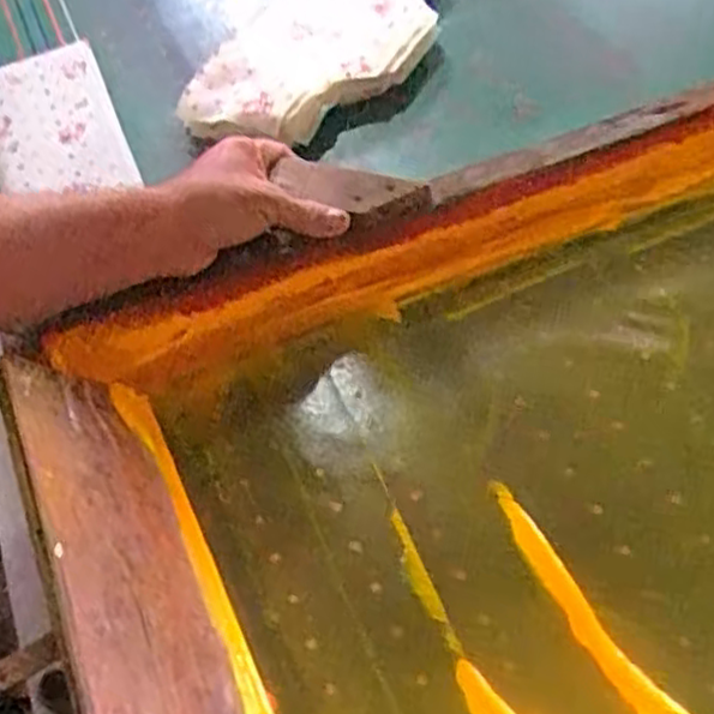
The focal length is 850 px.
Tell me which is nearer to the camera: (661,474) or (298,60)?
(661,474)

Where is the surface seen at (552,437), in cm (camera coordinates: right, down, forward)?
(12.9, 5.3, 56.4)

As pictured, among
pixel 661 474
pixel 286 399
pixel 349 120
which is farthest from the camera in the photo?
pixel 349 120

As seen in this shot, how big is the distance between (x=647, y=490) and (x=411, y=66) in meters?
0.487

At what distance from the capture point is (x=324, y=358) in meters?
0.648

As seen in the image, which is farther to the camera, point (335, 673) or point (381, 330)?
point (381, 330)

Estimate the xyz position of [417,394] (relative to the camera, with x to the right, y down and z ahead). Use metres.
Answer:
(0.043, 0.026, 0.606)

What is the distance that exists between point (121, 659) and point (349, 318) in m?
0.318

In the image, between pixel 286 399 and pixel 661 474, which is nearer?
pixel 661 474

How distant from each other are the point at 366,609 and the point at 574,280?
30.2 cm

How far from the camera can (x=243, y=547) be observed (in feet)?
1.754

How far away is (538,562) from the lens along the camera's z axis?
1.691 ft

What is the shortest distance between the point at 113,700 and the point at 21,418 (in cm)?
17.4

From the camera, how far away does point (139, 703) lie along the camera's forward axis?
0.408 metres

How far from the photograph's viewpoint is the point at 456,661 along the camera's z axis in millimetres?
477

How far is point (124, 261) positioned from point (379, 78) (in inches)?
14.11

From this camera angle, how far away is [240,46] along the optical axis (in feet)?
2.868

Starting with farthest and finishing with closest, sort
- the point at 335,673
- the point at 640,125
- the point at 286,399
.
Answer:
the point at 640,125
the point at 286,399
the point at 335,673

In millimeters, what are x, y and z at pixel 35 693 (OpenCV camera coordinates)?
(-183, 191, 484)

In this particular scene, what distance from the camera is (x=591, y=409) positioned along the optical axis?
570 mm

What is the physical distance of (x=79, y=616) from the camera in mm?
420

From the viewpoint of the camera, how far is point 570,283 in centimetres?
65.1

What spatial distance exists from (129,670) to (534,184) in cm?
46.9
